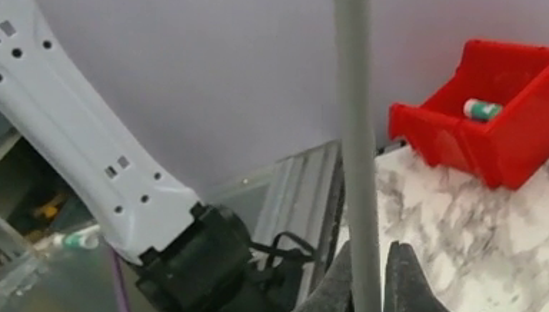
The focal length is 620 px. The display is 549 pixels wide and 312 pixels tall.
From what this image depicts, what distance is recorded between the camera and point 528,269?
44.7 centimetres

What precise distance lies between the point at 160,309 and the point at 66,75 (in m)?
0.18

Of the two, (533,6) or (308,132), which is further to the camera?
(308,132)

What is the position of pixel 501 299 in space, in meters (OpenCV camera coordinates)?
(0.169, 0.108, 0.441)

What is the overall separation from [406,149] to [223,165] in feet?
0.86

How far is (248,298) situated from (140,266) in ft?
0.32

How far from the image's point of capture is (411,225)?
0.57 meters

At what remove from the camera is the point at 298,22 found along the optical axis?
2.277ft

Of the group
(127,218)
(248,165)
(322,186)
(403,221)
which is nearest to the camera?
(127,218)

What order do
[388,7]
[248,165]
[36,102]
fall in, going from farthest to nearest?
[248,165] > [388,7] > [36,102]

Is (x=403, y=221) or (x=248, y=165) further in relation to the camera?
(x=248, y=165)

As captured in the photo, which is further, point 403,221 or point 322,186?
point 322,186

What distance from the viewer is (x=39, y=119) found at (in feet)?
1.40

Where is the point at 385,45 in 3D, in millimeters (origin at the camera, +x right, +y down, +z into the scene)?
(123, -123, 682)

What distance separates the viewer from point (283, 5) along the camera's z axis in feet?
2.25

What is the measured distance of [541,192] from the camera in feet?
1.65

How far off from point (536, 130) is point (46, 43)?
0.38m

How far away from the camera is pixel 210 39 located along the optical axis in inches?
28.74

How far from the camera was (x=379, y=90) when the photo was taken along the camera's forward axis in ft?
2.35

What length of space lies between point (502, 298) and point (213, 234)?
22.6 centimetres

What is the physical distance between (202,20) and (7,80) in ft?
1.09

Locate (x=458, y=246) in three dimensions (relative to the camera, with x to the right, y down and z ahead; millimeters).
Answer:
(156, 78, 512)

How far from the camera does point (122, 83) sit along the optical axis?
2.589 feet
